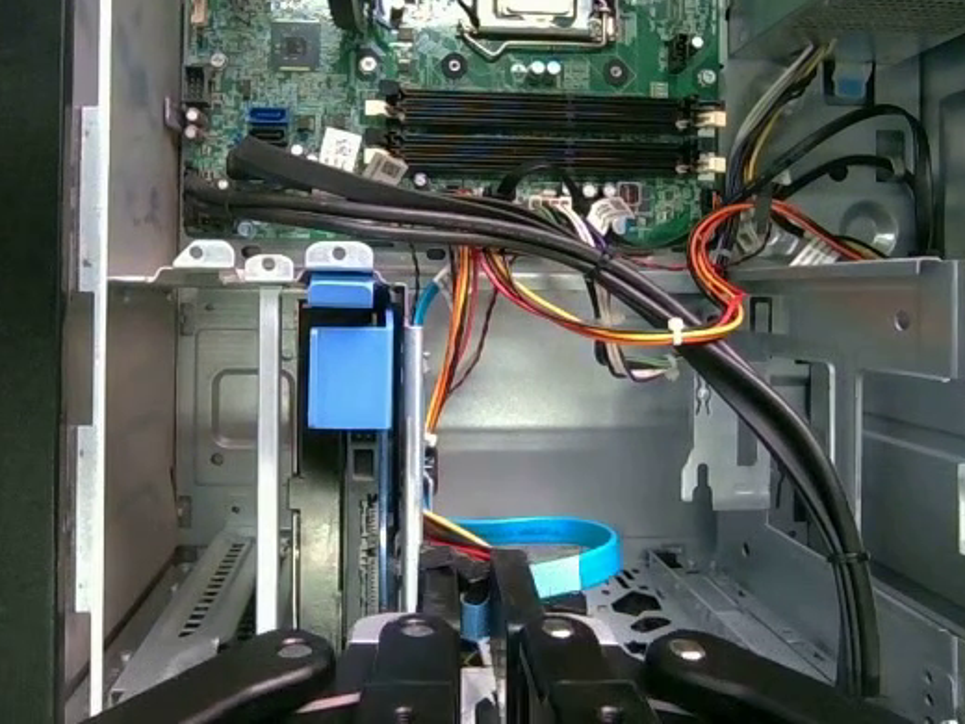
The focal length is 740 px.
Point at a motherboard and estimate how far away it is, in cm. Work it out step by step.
Location: (424, 10)
Endpoints: (185, 32), (716, 40)
Size in the image = sqrt((716 - 185)^2 + (40 - 32)^2) = 531 px
Actual size: about 24.3 cm
Distance from the camera = focal length * actual size / size in the image = 740 * 24.3 / 531 = 33.9 cm
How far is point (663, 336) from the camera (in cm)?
25.2
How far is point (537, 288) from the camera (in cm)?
35.2
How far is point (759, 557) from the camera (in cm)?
30.7
